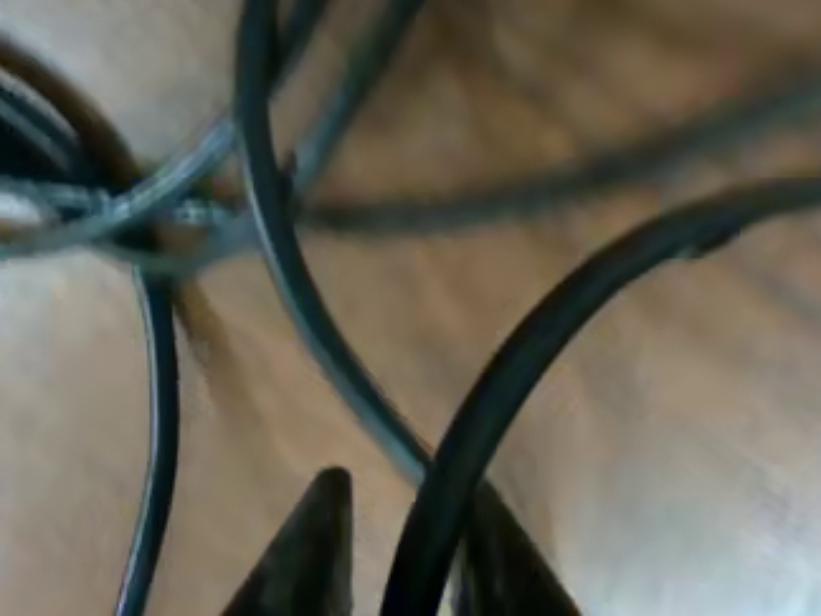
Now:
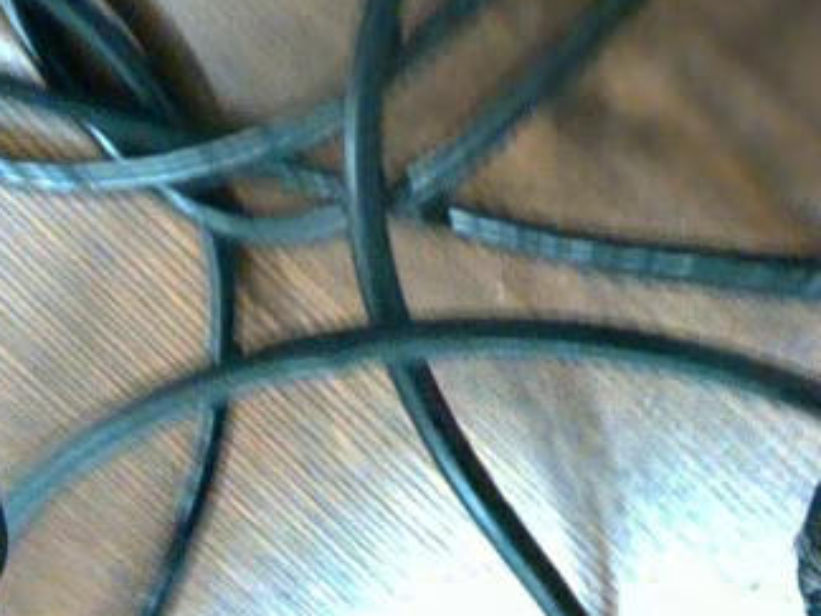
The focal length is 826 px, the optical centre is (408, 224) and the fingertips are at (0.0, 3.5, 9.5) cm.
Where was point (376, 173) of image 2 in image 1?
[269, 165]
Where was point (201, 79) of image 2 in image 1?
[122, 150]
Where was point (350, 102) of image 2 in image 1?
[237, 111]
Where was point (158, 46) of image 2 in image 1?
[86, 128]
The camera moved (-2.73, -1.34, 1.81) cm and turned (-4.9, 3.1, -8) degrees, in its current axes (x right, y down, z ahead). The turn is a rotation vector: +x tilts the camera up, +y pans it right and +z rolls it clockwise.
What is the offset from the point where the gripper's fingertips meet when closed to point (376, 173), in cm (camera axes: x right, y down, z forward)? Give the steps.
In image 1: (269, 165)
Lens distortion: small
Corrected for the turn = (269, 165) rotated by (4.9, -3.1, 8) degrees = (236, 70)
Shift in x = 236 - 376 = -140 px
Pixels from centre = 236 - 408 = -172 px
Depth = (focal length × move right - pixels from centre × move ahead) / shift = (826 × (-2.73) - (-172) × 1.81) / (-140) = (-2254.98 - (-311.32)) / (-140) = -1943.66 / (-140) = 13.9 cm
Right of the camera = (x - centre x) × depth / focal length = (376 - 408) × 13.9 / 826 = -0.5 cm
Down from the camera = (y - centre y) × depth / focal length = (173 - 224) × 13.9 / 826 = -0.9 cm
Offset = (right, down, depth) - fingertips = (-0.5, -0.9, 13.9) - (0.0, 3.5, 9.5) = (-0.5, -4.4, 4.4) cm
If I closed now, would that point be between the fingertips? no
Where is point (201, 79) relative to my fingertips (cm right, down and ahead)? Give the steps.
In image 1: (122, 150)
Lens distortion: small
Corrected for the turn = (122, 150) rotated by (4.9, -3.1, 8) degrees = (85, 32)
Shift in x = 85 - 201 = -116 px
Pixels from centre = 85 - 408 = -323 px
Depth = (focal length × move right - pixels from centre × move ahead) / shift = (826 × (-2.73) - (-323) × 1.81) / (-116) = (-2254.98 - (-584.63)) / (-116) = -1670.35 / (-116) = 14.4 cm
Right of the camera = (x - centre x) × depth / focal length = (201 - 408) × 14.4 / 826 = -3.6 cm
Down from the camera = (y - centre y) × depth / focal length = (79 - 224) × 14.4 / 826 = -2.5 cm
Offset = (right, down, depth) - fingertips = (-3.6, -2.5, 14.4) - (0.0, 3.5, 9.5) = (-3.6, -6.0, 4.9) cm
If I closed now, would that point be between the fingertips? no
